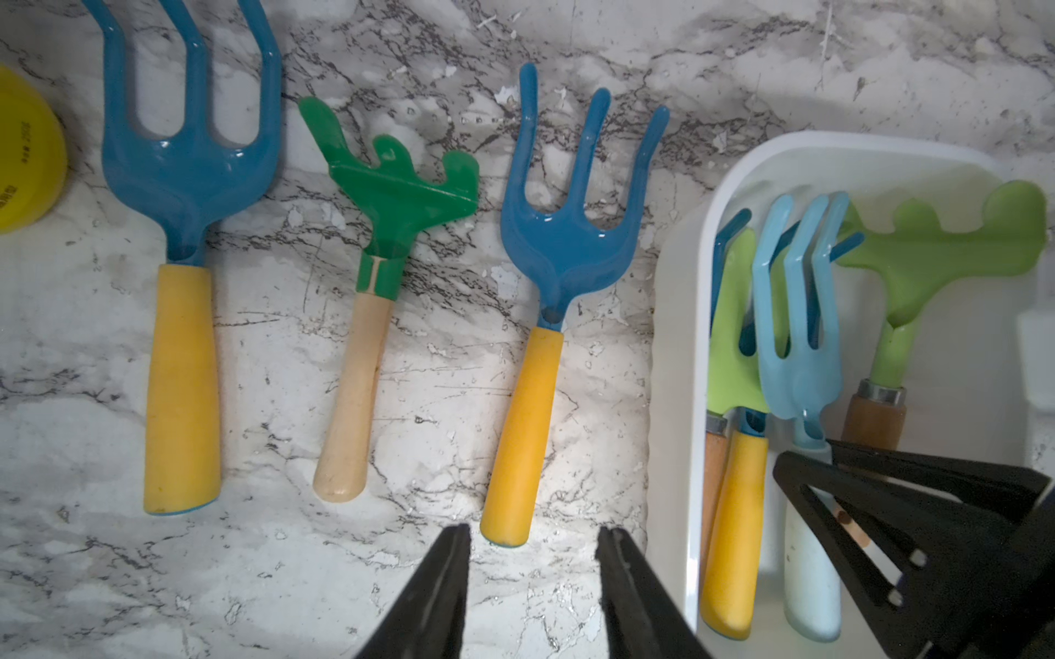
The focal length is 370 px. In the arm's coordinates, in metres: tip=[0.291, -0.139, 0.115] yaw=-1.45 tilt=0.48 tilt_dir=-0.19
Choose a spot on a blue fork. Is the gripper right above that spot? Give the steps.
Blue fork: pixel (561, 245)
Going straight down, the gripper lands at: (502, 440)
Offset right in the image ≈ 0.030 m
Offset up in the image ≈ 0.092 m
Image right, in the arm's axes = (cos(yaw), sin(yaw)) = (cos(-1.45), sin(-1.45)) = (0.121, -0.993)
Image up, in the arm's axes = (-sin(yaw), cos(yaw)) = (0.993, 0.121)
Move = offset right · image right + offset up · image up = 0.030 · (0.121, -0.993) + 0.092 · (0.993, 0.121) = (0.095, -0.019) m
Goal = tip + move = (0.291, -0.139) + (0.095, -0.019) = (0.386, -0.158) m
Length of the move = √(0.095² + (-0.019)²) = 0.097 m
Lined up (within 0.02 m)? 0.097 ≥ 0.02, so no
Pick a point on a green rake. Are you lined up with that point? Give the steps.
Green rake: pixel (394, 187)
Going straight down, the gripper lands at: (502, 440)
Offset right in the image ≈ -0.051 m
Offset up in the image ≈ 0.115 m
Image right, in the arm's axes = (cos(yaw), sin(yaw)) = (cos(-1.45), sin(-1.45)) = (0.121, -0.993)
Image up, in the arm's axes = (-sin(yaw), cos(yaw)) = (0.993, 0.121)
Move = offset right · image right + offset up · image up = -0.051 · (0.121, -0.993) + 0.115 · (0.993, 0.121) = (0.108, 0.065) m
Goal = tip + move = (0.291, -0.139) + (0.108, 0.065) = (0.399, -0.074) m
Length of the move = √(0.108² + 0.065²) = 0.126 m
Lined up (within 0.02 m)? 0.126 ≥ 0.02, so no
